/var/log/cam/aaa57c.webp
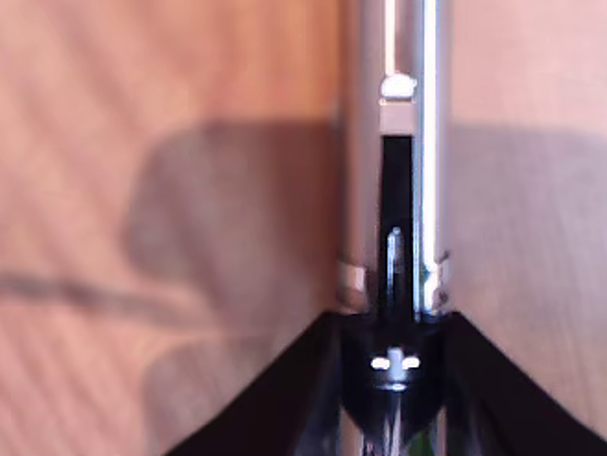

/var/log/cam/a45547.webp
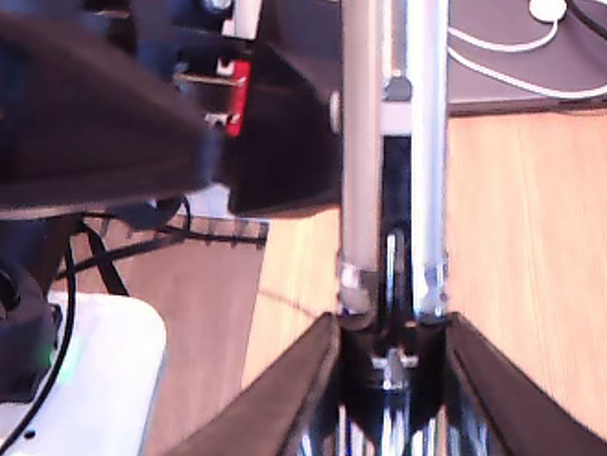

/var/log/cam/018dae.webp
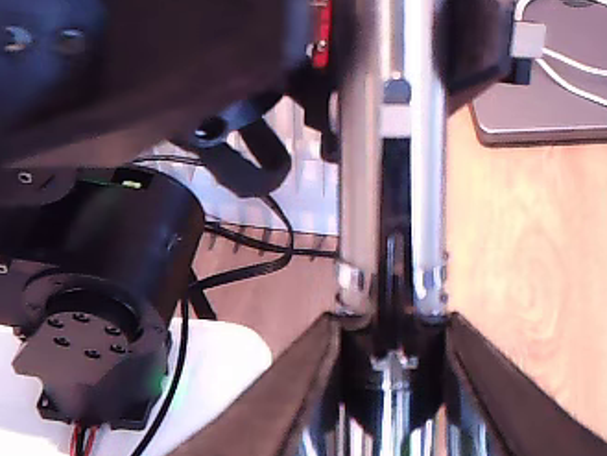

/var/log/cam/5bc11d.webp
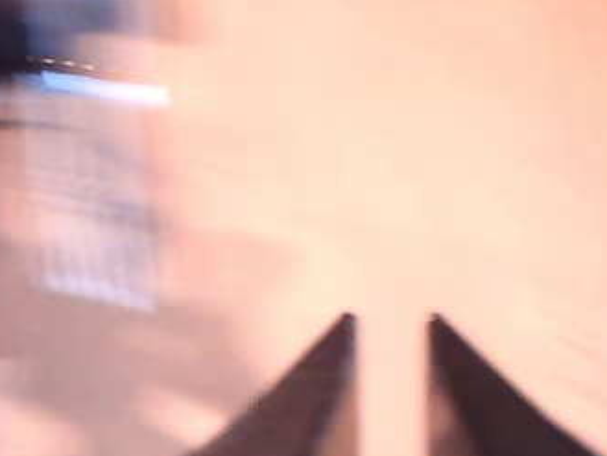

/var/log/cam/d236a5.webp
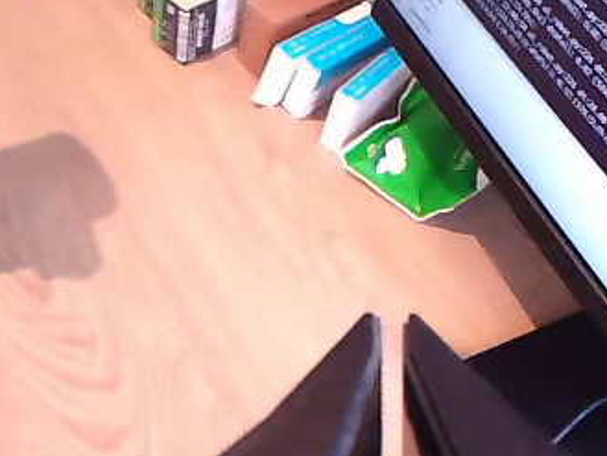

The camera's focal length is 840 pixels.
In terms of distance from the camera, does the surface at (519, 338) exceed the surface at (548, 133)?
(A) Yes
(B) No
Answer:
(A)
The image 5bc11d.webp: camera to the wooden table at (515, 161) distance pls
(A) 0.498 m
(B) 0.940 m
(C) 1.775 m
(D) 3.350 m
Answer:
(A)
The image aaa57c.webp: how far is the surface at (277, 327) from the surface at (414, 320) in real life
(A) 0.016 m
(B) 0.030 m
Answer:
(B)
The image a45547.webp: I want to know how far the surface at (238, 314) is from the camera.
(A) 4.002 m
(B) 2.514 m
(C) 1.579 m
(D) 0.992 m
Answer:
(C)
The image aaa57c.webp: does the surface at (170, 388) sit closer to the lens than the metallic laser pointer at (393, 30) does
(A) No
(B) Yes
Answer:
(A)
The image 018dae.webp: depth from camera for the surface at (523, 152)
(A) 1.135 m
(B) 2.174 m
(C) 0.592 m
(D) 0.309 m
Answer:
(C)
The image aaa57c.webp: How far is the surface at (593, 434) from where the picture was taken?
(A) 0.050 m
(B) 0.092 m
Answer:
(B)
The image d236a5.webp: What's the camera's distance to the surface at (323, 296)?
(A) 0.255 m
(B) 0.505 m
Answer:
(B)
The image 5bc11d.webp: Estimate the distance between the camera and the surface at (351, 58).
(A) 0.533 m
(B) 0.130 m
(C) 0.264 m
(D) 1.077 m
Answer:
(A)
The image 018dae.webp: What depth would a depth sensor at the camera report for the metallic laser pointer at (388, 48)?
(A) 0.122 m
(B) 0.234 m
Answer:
(A)
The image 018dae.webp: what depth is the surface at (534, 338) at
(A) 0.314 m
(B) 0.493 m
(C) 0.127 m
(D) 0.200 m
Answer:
(B)
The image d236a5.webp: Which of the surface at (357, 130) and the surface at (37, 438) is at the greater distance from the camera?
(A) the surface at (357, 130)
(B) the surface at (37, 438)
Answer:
(A)
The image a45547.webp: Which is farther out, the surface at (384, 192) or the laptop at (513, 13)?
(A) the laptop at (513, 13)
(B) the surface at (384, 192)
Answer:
(A)
